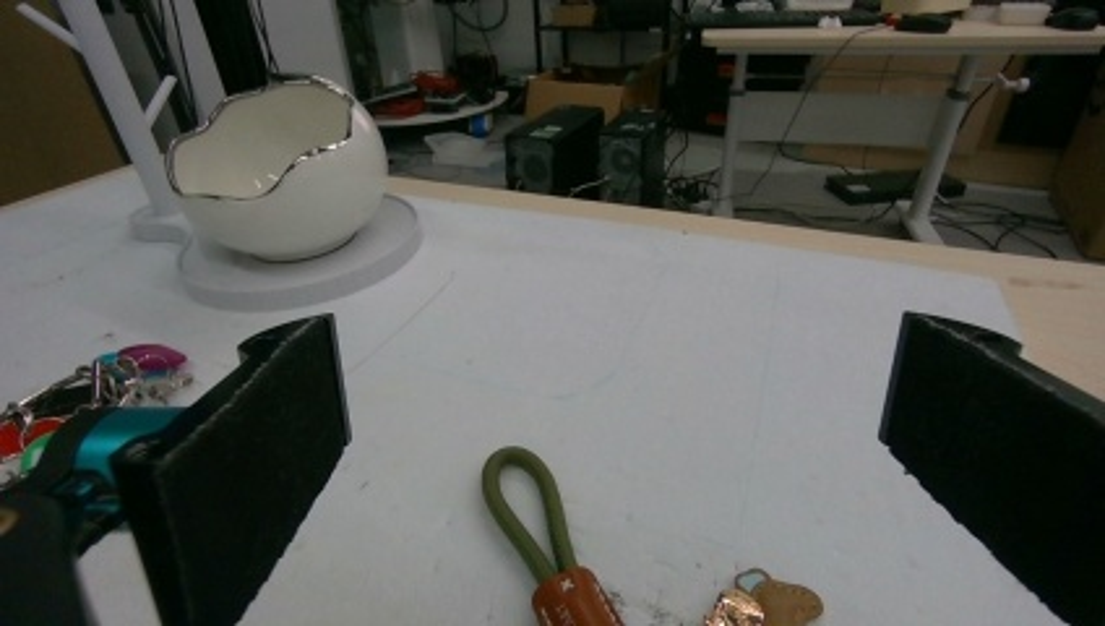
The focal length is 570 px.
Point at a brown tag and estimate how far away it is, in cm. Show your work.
Pixel: (569, 596)
Opposite edges: (535, 596), (605, 596)
Apparent size = 605 - 535 = 70 px
True size ≈ 2.2 cm
Distance from the camera = focal length · true size / apparent size = 570 · 2.2 / 70 = 17.9 cm
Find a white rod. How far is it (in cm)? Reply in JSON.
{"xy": [168, 84], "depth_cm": 44.8}
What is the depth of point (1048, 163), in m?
1.957
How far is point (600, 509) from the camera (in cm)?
22.0
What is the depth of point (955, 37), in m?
1.045
